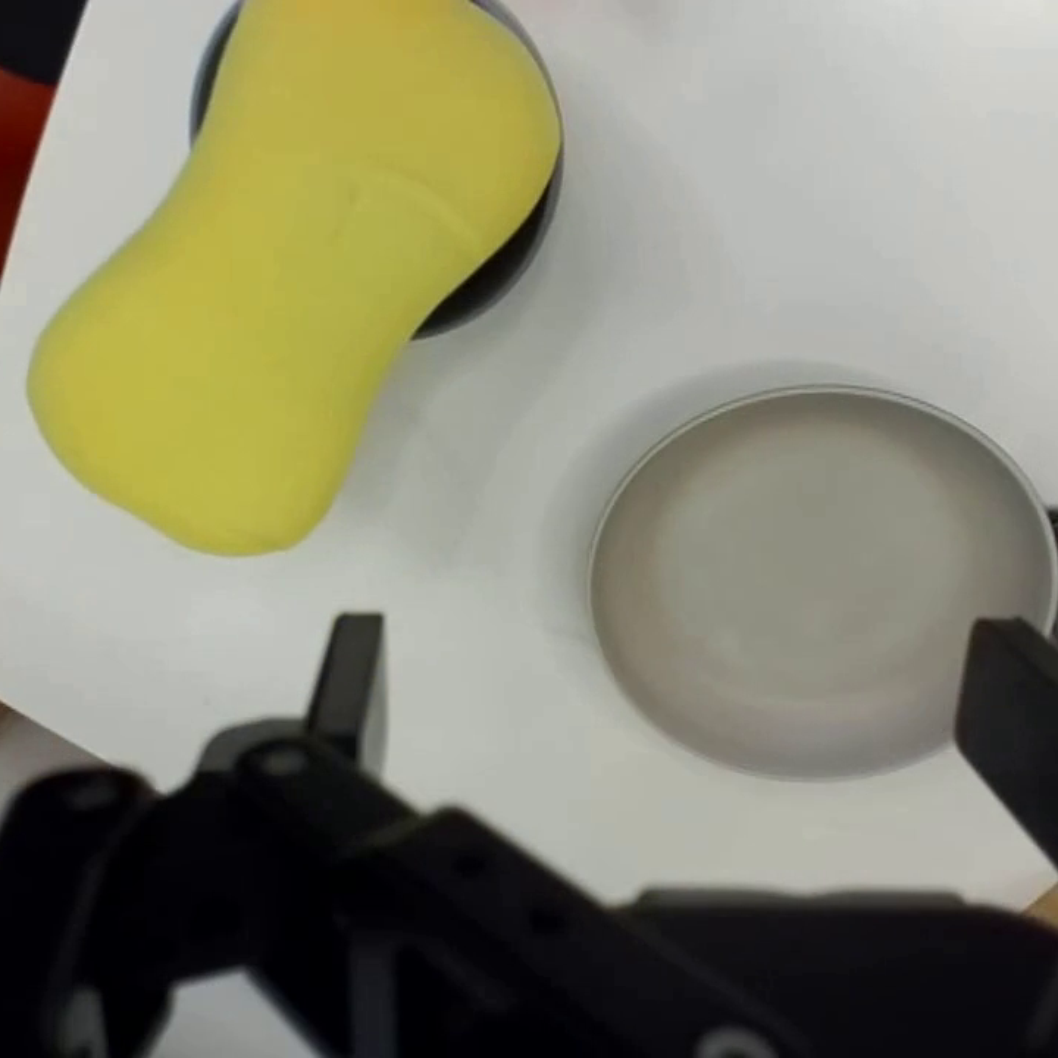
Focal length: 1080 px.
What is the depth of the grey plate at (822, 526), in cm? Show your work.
Actual size ≈ 22.3 cm
Edge pixels: (676, 740), (951, 416)
Size in pixels = √((951 − 676)² + (740 − 416)²) = 425 px
Depth = focal length × actual size ÷ size in pixels = 1080 × 22.3 ÷ 425 = 56.7 cm
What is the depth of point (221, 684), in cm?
70.4
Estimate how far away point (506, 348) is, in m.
0.560
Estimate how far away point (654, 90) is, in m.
0.489
